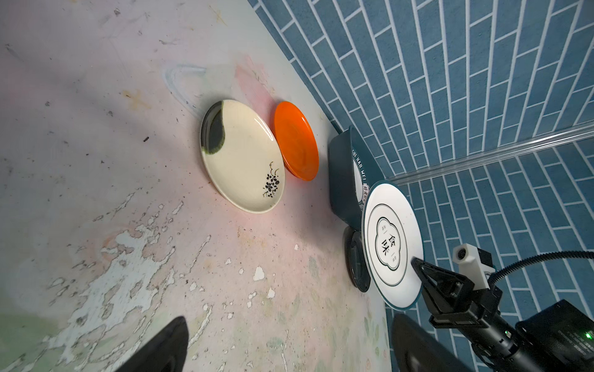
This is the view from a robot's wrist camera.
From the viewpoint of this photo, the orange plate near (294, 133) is forty-three centimetres away.
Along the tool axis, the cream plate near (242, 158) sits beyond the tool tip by twenty-four centimetres.
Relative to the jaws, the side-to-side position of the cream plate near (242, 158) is seven centimetres to the left.
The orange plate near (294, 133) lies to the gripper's right.
